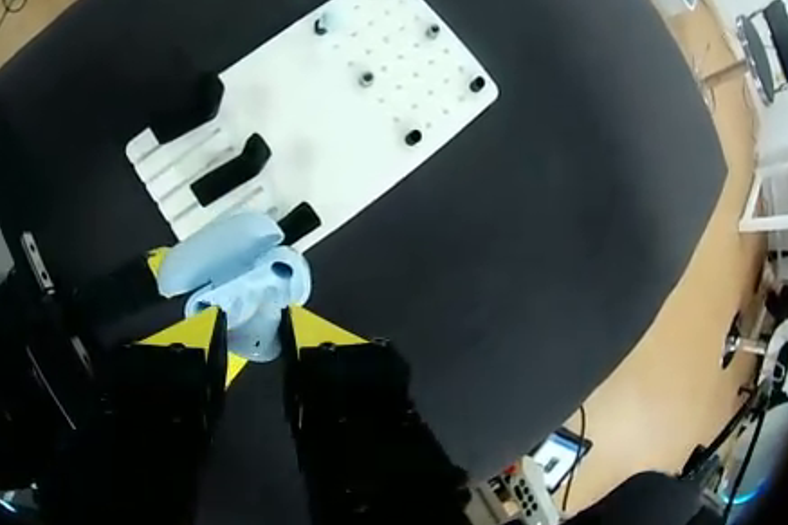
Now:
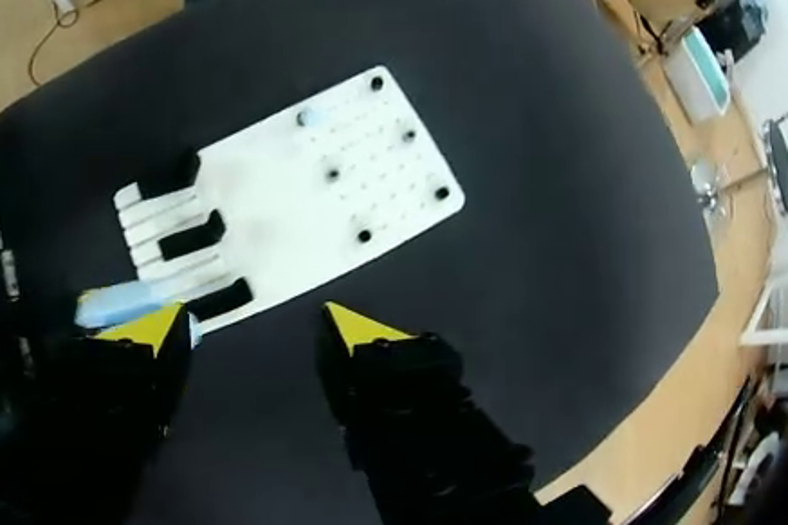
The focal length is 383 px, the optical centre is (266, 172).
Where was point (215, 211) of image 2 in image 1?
[254, 136]
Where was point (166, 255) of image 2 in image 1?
[203, 200]
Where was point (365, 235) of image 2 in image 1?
[413, 136]
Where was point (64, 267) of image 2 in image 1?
[88, 243]
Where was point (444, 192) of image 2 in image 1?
[479, 82]
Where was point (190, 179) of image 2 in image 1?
[213, 109]
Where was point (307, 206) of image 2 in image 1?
[345, 116]
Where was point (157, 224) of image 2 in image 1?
[183, 169]
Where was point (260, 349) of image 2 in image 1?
[327, 281]
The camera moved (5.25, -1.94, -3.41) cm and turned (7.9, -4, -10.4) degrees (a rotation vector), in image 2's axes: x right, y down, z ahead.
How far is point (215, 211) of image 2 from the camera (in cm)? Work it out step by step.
Match in image 1: (254, 136)
Lens distortion: small
Corrected for the turn = (254, 136) rotated by (-7.9, 4, 10.4) degrees = (283, 190)
Shift in x = 283 - 215 = 68 px
Pixels from centre = 283 - 266 = 17 px
Depth = (focal length * move right - pixels from centre * move ahead) / shift = (383 * 5.25 - 17 * (-3.41)) / 68 = (2010.75 - (-57.97)) / 68 = 2068.72 / 68 = 30.4 cm
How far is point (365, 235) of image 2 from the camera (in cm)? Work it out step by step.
Match in image 1: (413, 136)
Lens distortion: too large to triangulate
Estimated depth ~ 30.5 cm
